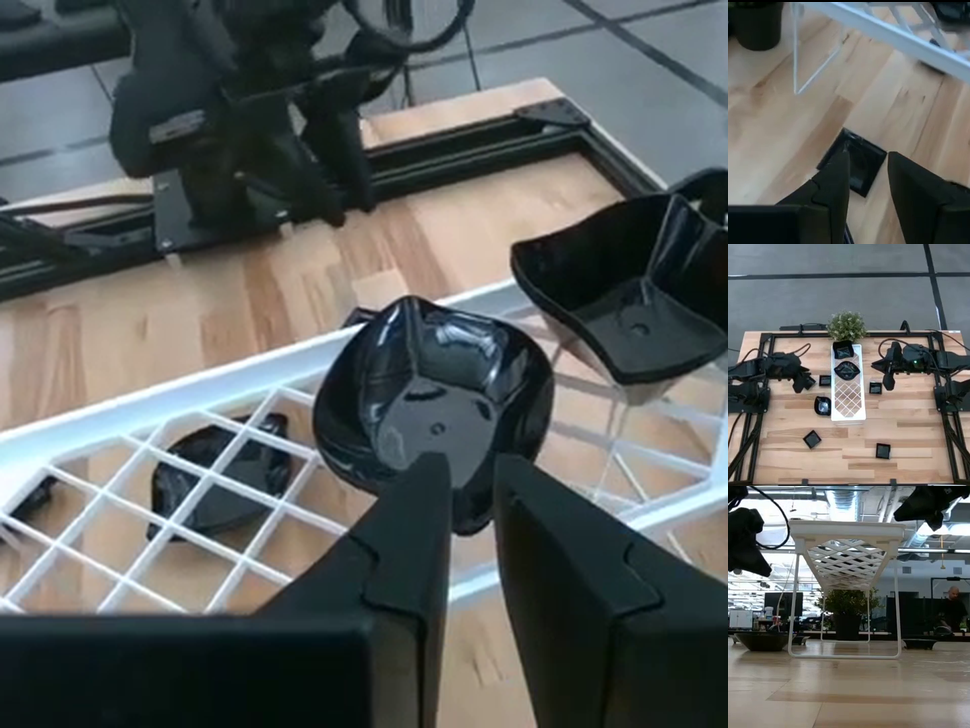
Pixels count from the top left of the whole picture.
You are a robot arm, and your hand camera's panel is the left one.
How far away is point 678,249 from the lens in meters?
0.27

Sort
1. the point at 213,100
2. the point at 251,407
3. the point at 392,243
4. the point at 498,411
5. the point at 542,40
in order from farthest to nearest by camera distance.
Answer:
the point at 542,40 → the point at 392,243 → the point at 213,100 → the point at 251,407 → the point at 498,411

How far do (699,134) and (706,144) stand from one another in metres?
0.07

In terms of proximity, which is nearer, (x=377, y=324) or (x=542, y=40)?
(x=377, y=324)

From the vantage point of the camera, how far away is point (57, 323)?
1.915ft

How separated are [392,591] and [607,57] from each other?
3.04 m

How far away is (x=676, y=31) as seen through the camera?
2712 mm

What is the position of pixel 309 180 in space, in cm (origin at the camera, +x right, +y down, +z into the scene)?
(-3.0, -10.6, 38.4)

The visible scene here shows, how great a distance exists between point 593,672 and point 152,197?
692 millimetres

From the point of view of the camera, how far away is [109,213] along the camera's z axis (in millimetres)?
679

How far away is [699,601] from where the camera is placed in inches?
2.27

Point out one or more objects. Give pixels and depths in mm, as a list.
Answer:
- rounder ruffled plate (430, 395): 238 mm
- wavy-edged plate (658, 283): 273 mm

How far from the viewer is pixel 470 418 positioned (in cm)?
23.0

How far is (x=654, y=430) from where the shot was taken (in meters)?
0.42

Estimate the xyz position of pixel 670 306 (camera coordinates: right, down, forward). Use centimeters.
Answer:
(12.9, -2.4, 26.7)

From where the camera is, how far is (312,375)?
0.29m

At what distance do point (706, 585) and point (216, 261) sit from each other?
0.59 m

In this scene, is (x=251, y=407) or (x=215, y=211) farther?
(x=215, y=211)
